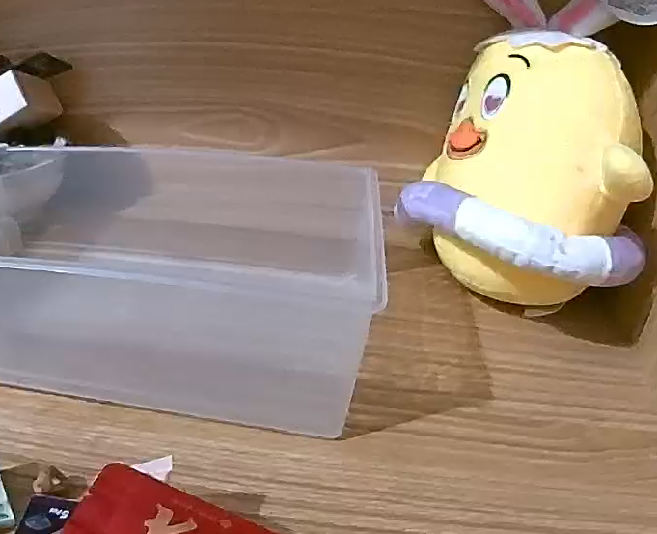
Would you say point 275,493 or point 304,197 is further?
point 304,197

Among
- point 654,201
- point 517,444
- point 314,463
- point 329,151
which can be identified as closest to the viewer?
point 314,463

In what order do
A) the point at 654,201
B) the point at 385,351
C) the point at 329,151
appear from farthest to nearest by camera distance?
the point at 329,151
the point at 654,201
the point at 385,351

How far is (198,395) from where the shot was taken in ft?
0.826

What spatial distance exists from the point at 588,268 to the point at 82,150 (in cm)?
30.6

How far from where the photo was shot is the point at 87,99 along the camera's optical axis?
45.2 centimetres

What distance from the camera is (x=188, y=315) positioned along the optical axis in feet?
0.763

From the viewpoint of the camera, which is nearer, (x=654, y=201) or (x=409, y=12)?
(x=654, y=201)

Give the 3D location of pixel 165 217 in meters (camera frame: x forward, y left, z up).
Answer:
(0.376, 0.104, 0.033)

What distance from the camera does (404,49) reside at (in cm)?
43.4

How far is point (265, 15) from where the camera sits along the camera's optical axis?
425 millimetres

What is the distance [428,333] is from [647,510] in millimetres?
160

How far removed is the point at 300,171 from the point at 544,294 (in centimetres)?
16.3

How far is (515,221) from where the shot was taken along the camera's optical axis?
306mm

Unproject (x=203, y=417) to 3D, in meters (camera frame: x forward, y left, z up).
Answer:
(0.259, 0.056, -0.068)

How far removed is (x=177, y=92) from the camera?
45.1 centimetres

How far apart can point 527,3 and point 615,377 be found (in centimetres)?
24.5

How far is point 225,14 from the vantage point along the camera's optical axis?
424 millimetres

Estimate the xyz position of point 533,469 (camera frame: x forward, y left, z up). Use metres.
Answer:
(0.257, -0.099, -0.088)

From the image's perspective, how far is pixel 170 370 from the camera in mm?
247

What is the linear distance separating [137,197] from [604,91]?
0.963 ft

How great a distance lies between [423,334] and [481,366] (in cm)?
4.0

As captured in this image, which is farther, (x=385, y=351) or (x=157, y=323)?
(x=385, y=351)
